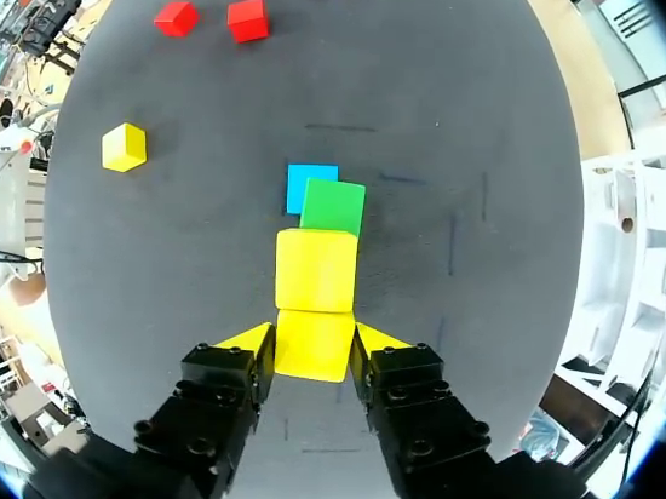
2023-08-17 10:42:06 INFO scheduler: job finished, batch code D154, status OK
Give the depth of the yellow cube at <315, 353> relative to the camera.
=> approximately 9.4 centimetres
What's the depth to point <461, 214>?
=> approximately 18.5 centimetres
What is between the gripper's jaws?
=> A yellow block
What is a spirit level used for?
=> A spirit level is used to check whether a surface is perfectly horizontal or vertical.
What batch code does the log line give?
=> The batch code is D154.
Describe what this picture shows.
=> A black gripper reaches over a dark grey round-edged table with red, yellow, green and blue blocks on it, and a cluttered room is visible around the edges.
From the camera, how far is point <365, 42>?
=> approximately 16.5 centimetres
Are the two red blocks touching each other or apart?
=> Apart, with a gap between them
